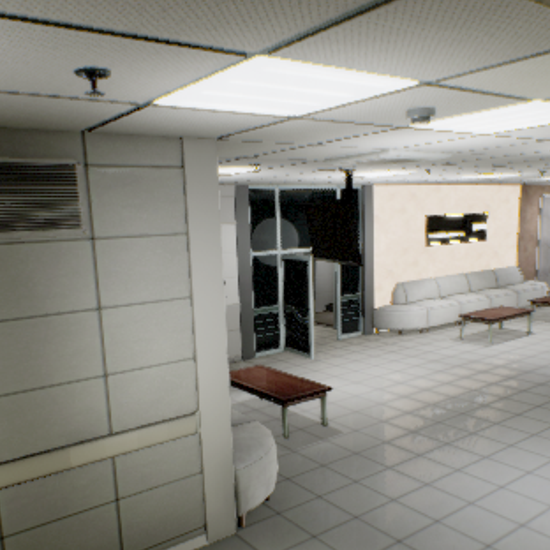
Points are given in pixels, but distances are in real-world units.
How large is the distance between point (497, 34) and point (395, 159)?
4.00 m

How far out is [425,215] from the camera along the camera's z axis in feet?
45.1

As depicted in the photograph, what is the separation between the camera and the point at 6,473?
3546 millimetres

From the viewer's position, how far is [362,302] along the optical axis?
12.7m

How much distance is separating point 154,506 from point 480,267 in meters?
12.9

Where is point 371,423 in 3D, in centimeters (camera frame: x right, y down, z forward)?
(125, 198, 724)

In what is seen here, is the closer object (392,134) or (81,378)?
(81,378)

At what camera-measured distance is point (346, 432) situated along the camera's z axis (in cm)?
696

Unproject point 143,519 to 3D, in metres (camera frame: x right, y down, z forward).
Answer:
(-1.03, 1.92, 4.21)

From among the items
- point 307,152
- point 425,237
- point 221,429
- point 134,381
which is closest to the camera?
point 134,381

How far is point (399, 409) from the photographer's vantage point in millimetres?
7749

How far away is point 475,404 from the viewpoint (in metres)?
7.88

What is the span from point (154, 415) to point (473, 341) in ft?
30.0

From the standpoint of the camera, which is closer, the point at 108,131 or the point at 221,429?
the point at 108,131

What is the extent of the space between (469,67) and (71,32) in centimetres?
164

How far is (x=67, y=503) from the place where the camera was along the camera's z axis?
12.6 ft

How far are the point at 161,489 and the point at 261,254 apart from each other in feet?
23.0

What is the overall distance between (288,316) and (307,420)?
402cm

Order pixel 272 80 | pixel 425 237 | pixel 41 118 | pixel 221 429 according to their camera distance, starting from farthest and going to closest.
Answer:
pixel 425 237 → pixel 221 429 → pixel 41 118 → pixel 272 80

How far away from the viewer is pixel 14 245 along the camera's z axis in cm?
359

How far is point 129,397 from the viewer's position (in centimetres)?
411

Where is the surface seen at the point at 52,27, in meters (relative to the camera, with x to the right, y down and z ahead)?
(-0.69, -0.75, 1.81)

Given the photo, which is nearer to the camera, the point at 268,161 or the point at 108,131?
the point at 108,131
